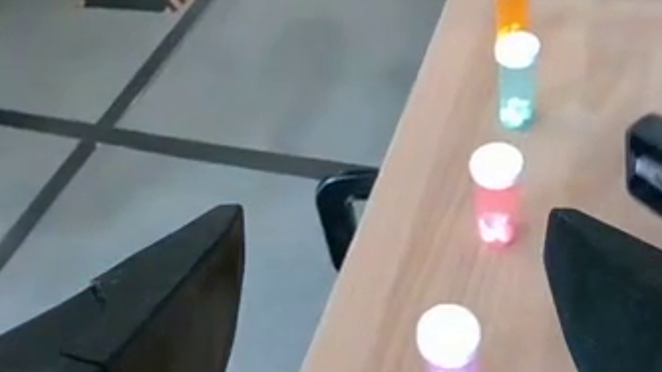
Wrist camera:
up or down in the picture so the gripper points at the pink bottle at column 450, row 333
Use a full sentence.

Aiming the end effector at the pink bottle at column 450, row 333 requires, in the camera image, a move down.

Report the distance the pink bottle at column 450, row 333 lies ahead of the fingertips along the gripper's heading. [mm] A rough figure will do. Use a full sentence.

Depth-wise, along the approach, the pink bottle at column 450, row 333 lies in front of the fingers by 129 millimetres.

lateral offset of the pink bottle at column 450, row 333 from the gripper fingers, in mm? A rough figure will do. Use a full sentence.

The arm's lateral step to align the jaws with the pink bottle at column 450, row 333 is 32 millimetres right.

